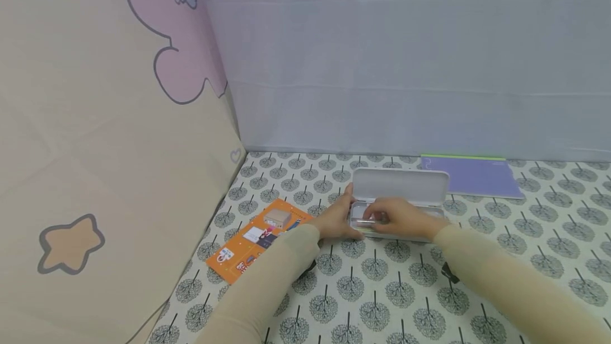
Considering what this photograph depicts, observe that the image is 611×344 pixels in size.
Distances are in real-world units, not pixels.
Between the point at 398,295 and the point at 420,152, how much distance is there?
0.41m

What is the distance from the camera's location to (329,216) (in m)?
0.51

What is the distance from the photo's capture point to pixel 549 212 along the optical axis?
0.55 m

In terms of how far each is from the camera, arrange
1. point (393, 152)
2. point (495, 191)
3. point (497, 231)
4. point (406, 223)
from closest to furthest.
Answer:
point (406, 223), point (497, 231), point (495, 191), point (393, 152)

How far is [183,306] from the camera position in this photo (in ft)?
1.66

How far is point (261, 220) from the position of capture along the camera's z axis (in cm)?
61.6

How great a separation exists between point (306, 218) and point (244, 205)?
172 mm

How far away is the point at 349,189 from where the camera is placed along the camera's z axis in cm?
58.4

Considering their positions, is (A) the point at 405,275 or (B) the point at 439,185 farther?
(B) the point at 439,185

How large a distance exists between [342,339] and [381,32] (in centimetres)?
63.2

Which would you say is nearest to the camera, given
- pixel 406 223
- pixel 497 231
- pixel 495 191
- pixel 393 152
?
pixel 406 223

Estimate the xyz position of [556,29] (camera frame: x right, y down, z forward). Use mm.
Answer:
(471, -297, 485)

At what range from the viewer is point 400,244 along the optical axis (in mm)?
541

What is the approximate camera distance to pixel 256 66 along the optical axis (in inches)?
25.88

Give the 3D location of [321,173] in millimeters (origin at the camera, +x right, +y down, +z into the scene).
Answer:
(43, 4, 724)

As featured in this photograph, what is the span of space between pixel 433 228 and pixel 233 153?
1.805 feet

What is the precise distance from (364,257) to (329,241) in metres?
0.08

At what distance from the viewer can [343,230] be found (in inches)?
20.78

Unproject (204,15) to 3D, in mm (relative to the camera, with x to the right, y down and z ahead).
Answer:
(-226, -388, 608)

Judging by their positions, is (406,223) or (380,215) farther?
(380,215)

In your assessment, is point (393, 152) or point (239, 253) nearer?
point (239, 253)

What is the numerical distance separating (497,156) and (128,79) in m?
0.83

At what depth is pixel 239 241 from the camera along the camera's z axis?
0.58m
